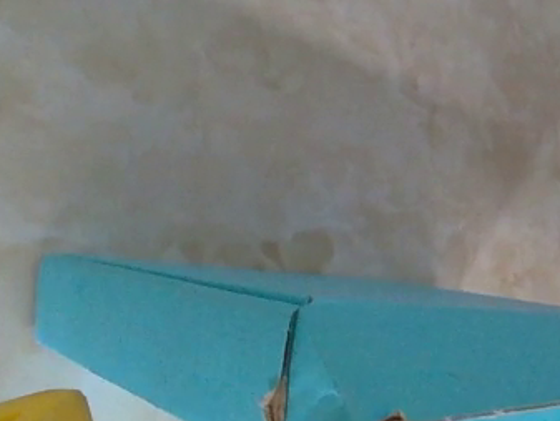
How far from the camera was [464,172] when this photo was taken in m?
0.35

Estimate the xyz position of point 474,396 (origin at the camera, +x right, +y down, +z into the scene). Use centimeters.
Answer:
(3.9, 3.7, 12.8)

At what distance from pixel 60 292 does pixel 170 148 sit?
2.71 inches

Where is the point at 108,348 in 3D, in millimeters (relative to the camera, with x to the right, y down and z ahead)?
(-45, 36, 180)

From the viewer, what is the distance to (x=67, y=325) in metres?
0.20

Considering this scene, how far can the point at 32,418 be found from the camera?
8.5 centimetres

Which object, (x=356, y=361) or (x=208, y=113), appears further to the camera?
(x=208, y=113)

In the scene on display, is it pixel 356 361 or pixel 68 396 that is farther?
pixel 356 361

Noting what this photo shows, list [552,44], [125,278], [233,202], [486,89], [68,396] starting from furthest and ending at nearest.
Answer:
1. [552,44]
2. [486,89]
3. [233,202]
4. [125,278]
5. [68,396]

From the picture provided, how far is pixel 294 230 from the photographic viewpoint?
287 millimetres

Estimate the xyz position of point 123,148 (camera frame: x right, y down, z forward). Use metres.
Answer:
(-0.055, -0.022, 0.241)

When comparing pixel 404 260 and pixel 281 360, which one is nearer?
pixel 281 360

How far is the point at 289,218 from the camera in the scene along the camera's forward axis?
0.935ft

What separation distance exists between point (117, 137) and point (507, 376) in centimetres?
15.9

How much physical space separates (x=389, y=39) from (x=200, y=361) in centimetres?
21.8

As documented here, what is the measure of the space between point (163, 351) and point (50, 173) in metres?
0.10

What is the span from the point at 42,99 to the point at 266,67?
9.1 centimetres

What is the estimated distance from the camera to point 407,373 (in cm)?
12.3

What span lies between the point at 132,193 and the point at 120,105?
0.03 meters

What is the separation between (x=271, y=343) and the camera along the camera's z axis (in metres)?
0.12

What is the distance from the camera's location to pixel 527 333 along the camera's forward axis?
0.517 ft

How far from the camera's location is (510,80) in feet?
1.22

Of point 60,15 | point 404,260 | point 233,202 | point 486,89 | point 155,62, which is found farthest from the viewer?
point 486,89
